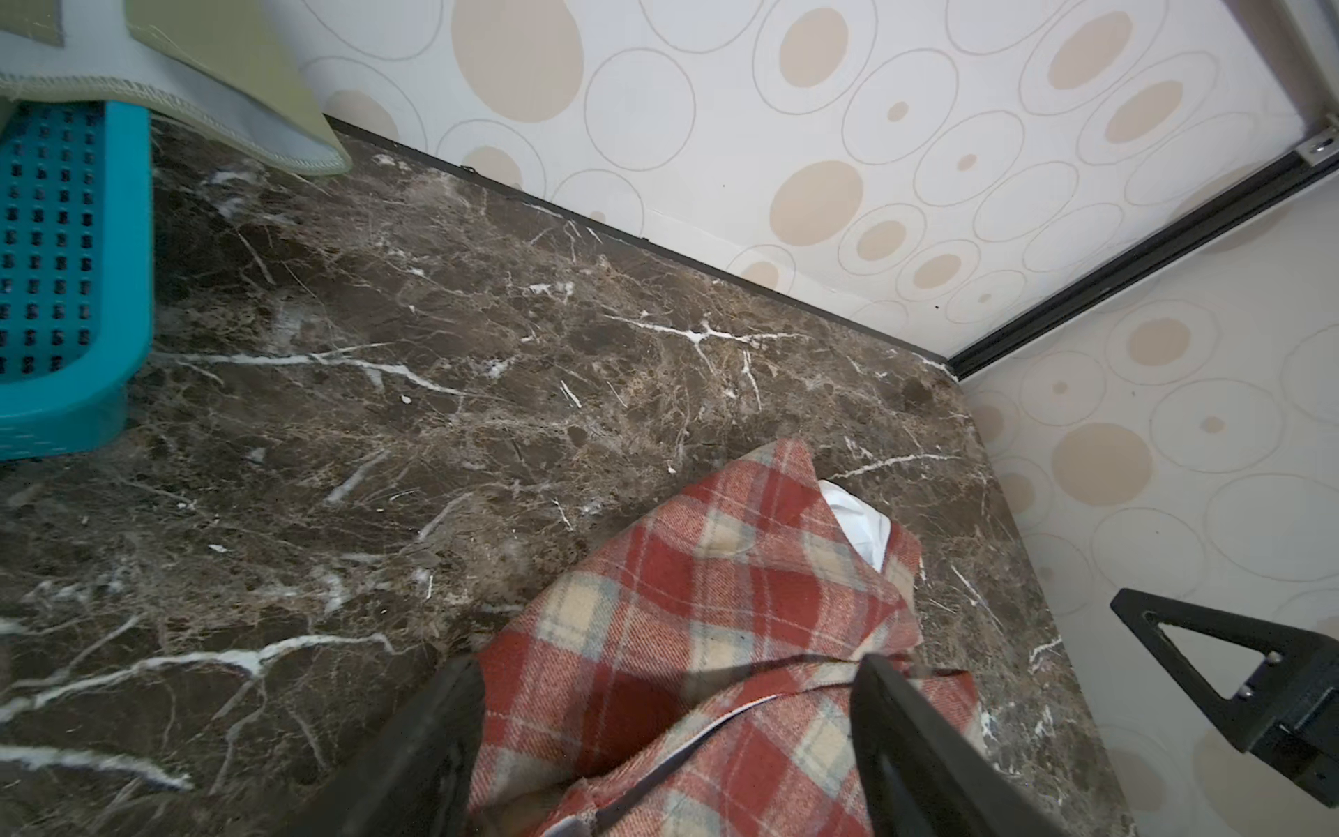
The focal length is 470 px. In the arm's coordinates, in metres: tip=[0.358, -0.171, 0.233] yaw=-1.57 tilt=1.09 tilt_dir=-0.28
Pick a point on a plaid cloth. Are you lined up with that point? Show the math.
Plaid cloth: pixel (667, 678)
Where the gripper would land, going straight down: (468, 717)
Error right in the image ~ 0.101 m
Error up in the image ~ 0.019 m
Image right, in the arm's axes = (cos(yaw), sin(yaw)) = (cos(-1.57), sin(-1.57)) = (0.001, -1.000)
Image up, in the arm's axes = (-sin(yaw), cos(yaw)) = (1.000, 0.001)
Move = error right * image right + error up * image up = 0.101 * (0.001, -1.000) + 0.019 * (1.000, 0.001) = (0.019, -0.101) m
Goal = tip + move = (0.358, -0.171) + (0.019, -0.101) = (0.377, -0.272) m
Length of the move = sqrt(0.019**2 + (-0.101)**2) = 0.103 m
Lined up (within 0.02 m)? 0.103 >= 0.02, so no
